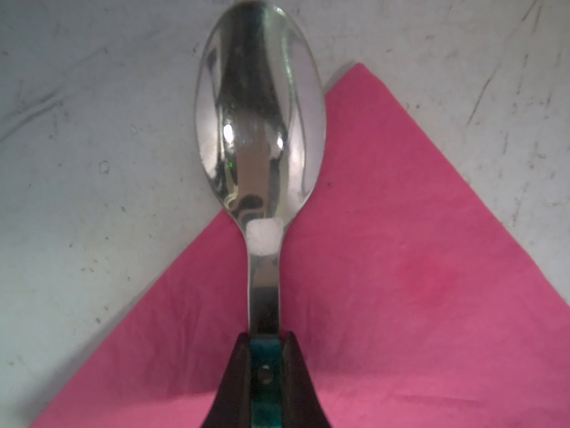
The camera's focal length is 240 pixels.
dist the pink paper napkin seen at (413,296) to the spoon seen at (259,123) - 0.086 metres
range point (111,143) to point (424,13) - 0.123 metres
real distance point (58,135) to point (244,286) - 0.088 metres
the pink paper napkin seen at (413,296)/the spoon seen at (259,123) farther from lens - the pink paper napkin
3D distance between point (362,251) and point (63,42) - 0.131 metres
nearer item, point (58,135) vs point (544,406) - point (58,135)
